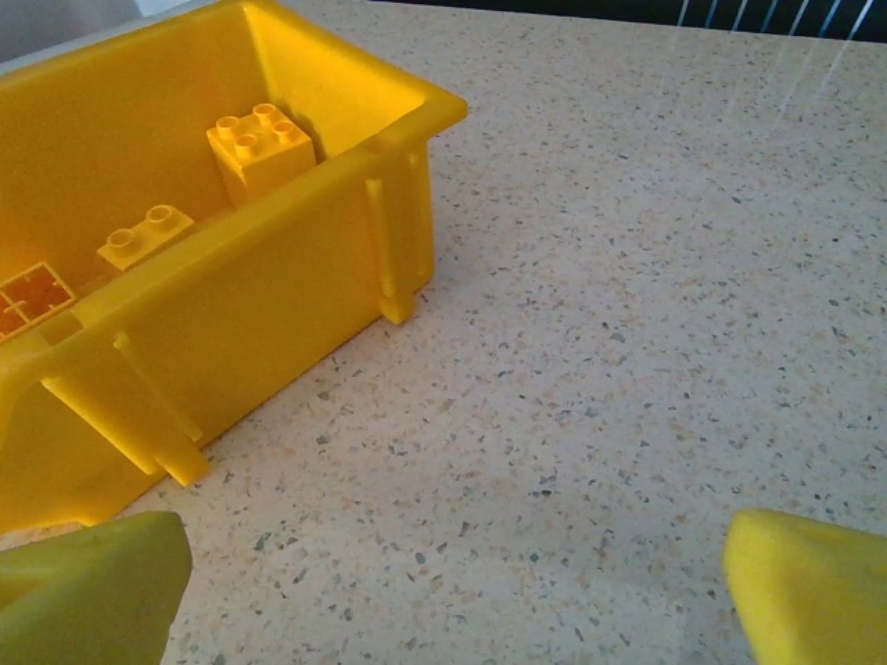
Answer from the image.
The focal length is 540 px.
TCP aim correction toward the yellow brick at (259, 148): 75 millimetres to the left / 45 millimetres up
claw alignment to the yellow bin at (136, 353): 72 millimetres to the left / 14 millimetres up
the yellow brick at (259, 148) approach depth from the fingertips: 153 millimetres
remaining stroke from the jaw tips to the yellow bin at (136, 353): 41 millimetres
